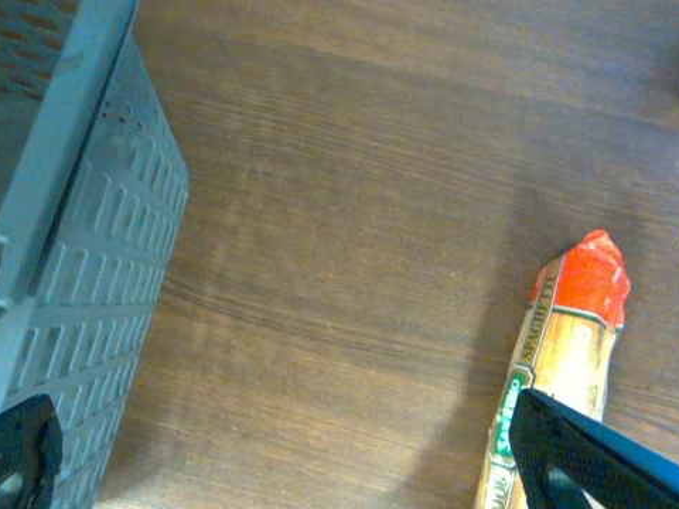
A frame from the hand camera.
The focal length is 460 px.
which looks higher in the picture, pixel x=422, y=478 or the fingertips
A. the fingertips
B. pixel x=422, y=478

A

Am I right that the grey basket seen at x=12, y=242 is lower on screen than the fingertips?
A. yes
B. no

B

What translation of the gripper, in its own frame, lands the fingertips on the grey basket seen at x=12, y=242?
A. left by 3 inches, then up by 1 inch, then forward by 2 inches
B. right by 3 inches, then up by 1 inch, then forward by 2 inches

A

